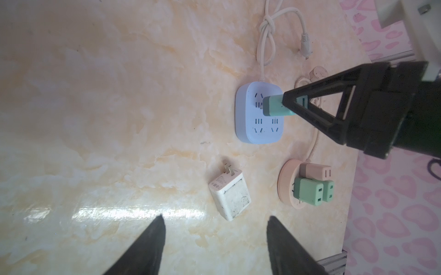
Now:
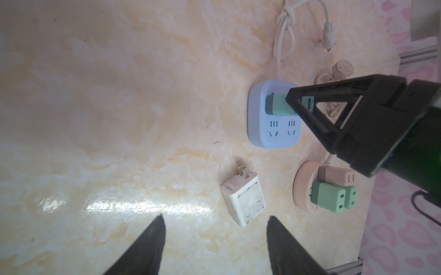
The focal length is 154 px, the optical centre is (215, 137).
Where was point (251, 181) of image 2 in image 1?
[236, 178]
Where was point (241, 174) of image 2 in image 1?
[227, 172]
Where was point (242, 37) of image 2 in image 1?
[225, 46]
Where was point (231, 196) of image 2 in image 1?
[217, 192]
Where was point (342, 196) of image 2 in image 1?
[320, 190]
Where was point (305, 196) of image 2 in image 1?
[288, 191]
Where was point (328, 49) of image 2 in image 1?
[306, 57]
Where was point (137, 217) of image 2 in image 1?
[128, 215]
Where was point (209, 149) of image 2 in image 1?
[197, 149]
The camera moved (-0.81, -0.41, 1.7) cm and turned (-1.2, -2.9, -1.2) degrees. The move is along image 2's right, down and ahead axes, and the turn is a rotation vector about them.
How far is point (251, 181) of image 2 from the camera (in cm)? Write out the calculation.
Match in image 1: (236, 178)
Lens distortion: small
Corrected for the turn = (236, 178) rotated by (1.2, 2.9, 1.2) degrees = (243, 175)
Parallax in x = 243 − 251 = -8 px, too small to triangulate
Estimated depth ≈ 22.0 cm
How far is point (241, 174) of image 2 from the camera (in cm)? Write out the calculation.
Match in image 1: (227, 172)
Lens distortion: small
Corrected for the turn = (227, 172) rotated by (1.2, 2.9, 1.2) degrees = (234, 169)
Parallax in x = 234 − 241 = -7 px, too small to triangulate
Estimated depth ≈ 23.8 cm
